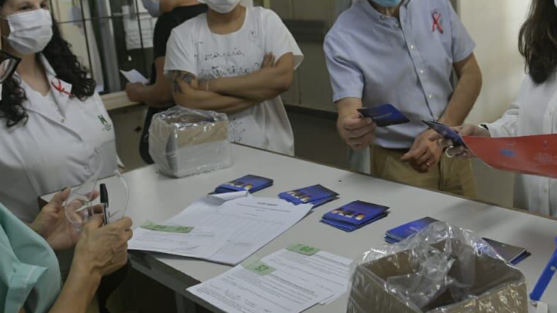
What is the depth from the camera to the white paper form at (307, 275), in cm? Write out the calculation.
Edge pixels: (261, 260), (348, 288)
Physical size across the line of sight ≈ 20.7 cm
Apparent size = √((348 − 261)² + (288 − 260)²) = 91 px
Focal length ≈ 630 px
Distance = focal length × physical size ÷ apparent size = 630 × 20.7 ÷ 91 = 143.3 cm
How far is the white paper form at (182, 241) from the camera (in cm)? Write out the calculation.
Edge pixels: (133, 232), (222, 244)
Physical size across the line of sight ≈ 23.4 cm
Apparent size = √((222 − 133)² + (244 − 232)²) = 90 px
Distance = focal length × physical size ÷ apparent size = 630 × 23.4 ÷ 90 = 163.8 cm
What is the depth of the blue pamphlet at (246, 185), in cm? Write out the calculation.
Edge pixels: (218, 185), (272, 185)
Physical size across the line of sight ≈ 17.1 cm
Apparent size = 272 − 218 = 54 px
Distance = focal length × physical size ÷ apparent size = 630 × 17.1 ÷ 54 = 199.5 cm
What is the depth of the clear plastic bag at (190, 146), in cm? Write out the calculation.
Edge pixels: (148, 141), (230, 141)
Physical size across the line of sight ≈ 28.3 cm
Apparent size = 230 − 148 = 82 px
Distance = focal length × physical size ÷ apparent size = 630 × 28.3 ÷ 82 = 217.4 cm
